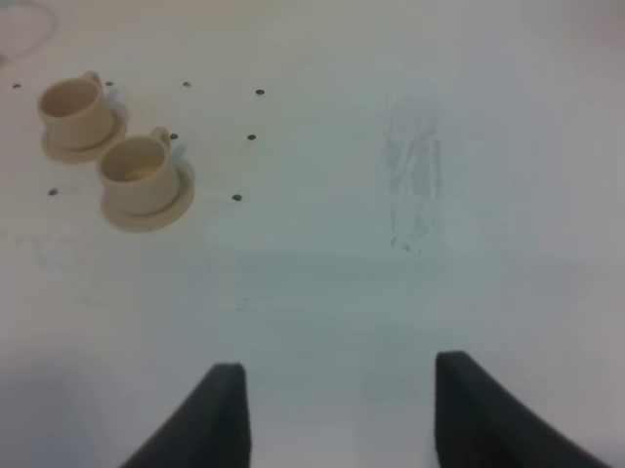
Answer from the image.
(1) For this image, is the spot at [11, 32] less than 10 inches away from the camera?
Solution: no
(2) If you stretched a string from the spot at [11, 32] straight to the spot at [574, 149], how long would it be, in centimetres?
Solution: 59.8
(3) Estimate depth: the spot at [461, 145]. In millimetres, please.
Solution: 518
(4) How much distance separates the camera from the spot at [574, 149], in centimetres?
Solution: 50.8
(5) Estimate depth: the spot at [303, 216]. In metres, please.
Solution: 0.475
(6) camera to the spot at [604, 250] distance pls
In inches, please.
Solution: 17.3
